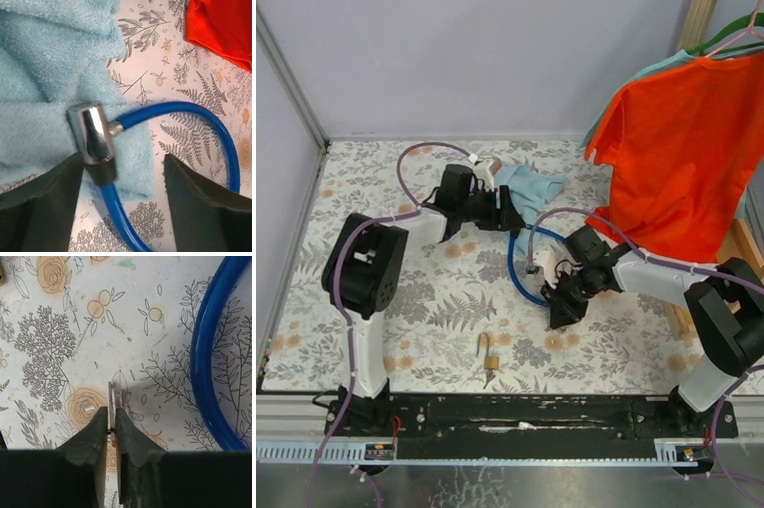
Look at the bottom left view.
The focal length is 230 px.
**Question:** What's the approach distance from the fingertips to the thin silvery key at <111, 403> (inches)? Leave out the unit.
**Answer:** 0.5

